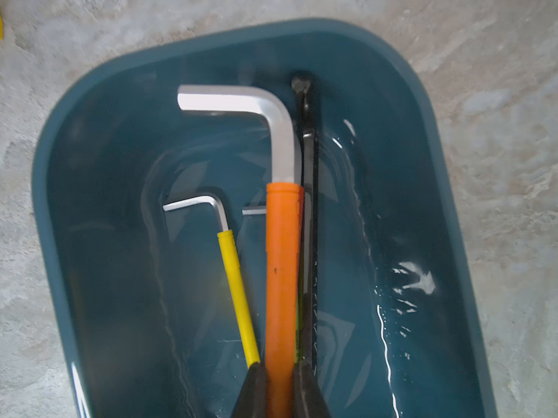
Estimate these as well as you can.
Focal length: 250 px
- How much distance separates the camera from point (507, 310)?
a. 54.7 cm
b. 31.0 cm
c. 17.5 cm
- c. 17.5 cm
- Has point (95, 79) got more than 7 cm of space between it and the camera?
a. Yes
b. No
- a. Yes
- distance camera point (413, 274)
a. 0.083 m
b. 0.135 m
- b. 0.135 m
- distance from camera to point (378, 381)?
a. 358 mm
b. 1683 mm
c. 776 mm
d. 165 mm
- d. 165 mm
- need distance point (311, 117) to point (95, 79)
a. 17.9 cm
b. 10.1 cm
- b. 10.1 cm
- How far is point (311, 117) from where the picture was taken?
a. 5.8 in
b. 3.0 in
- a. 5.8 in
